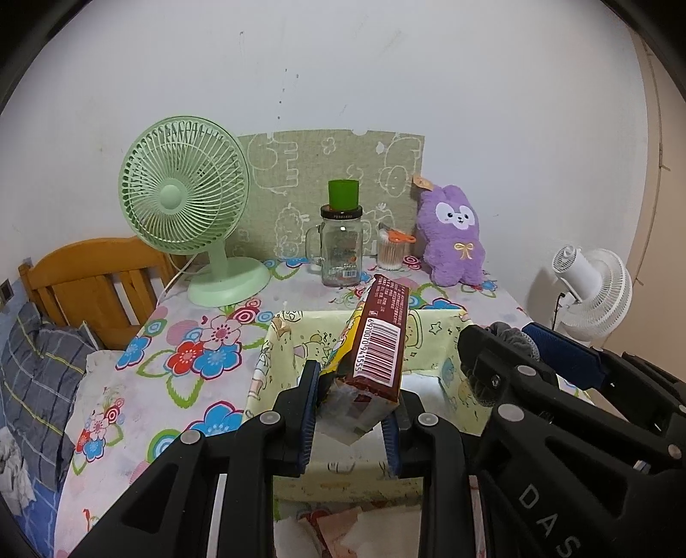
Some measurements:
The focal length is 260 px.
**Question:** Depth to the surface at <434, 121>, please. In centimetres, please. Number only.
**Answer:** 44.6

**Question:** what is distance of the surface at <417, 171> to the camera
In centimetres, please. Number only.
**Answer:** 51.0

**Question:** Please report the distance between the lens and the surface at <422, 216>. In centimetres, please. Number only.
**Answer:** 49.9

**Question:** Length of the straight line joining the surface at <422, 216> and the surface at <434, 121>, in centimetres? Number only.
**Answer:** 22.2

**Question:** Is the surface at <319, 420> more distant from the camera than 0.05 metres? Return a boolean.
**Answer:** true

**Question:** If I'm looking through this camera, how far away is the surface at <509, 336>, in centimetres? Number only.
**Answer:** 10.5

